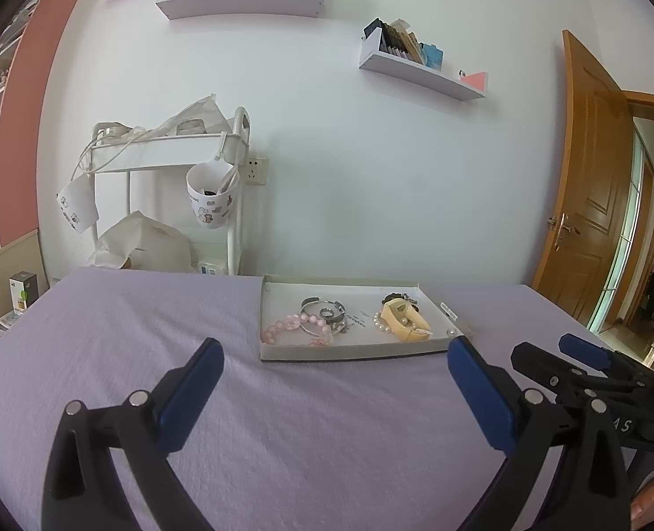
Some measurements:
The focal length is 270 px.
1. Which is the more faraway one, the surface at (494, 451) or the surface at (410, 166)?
the surface at (410, 166)
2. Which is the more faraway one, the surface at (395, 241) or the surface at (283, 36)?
the surface at (395, 241)
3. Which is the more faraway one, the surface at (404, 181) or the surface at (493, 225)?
the surface at (493, 225)
